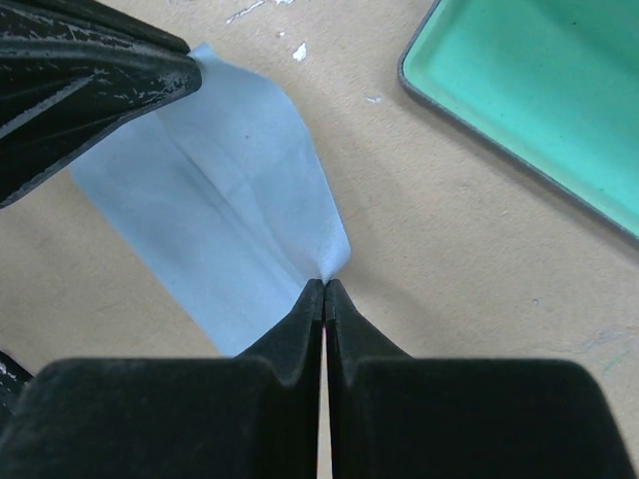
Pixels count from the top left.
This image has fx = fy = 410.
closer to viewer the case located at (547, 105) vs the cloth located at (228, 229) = The case
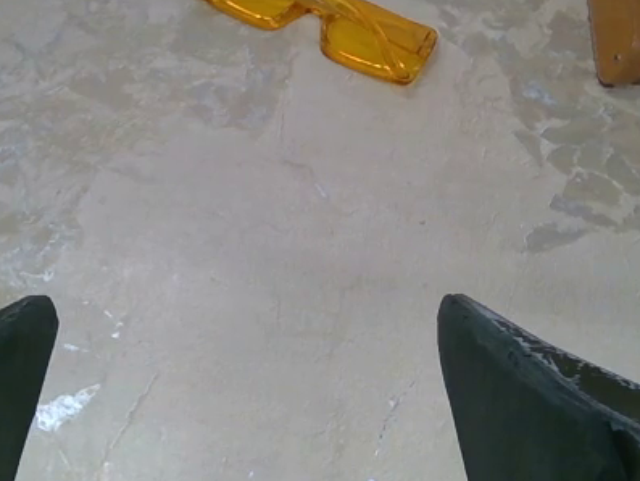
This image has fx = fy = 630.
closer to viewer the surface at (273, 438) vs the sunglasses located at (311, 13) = The surface at (273, 438)
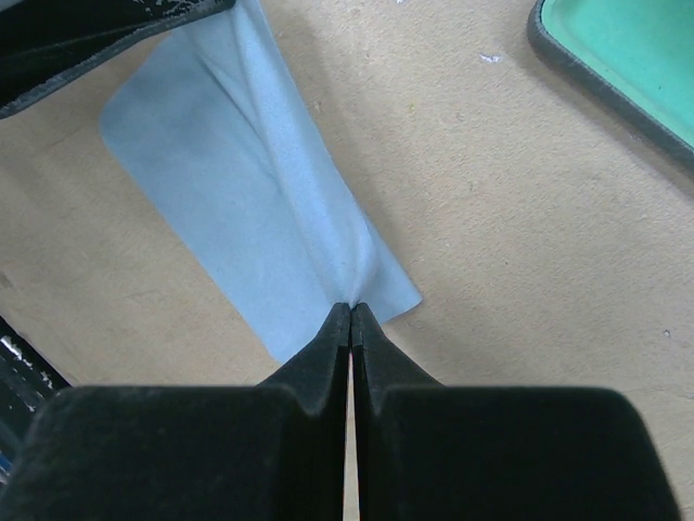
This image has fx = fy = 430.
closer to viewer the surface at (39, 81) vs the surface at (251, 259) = The surface at (39, 81)
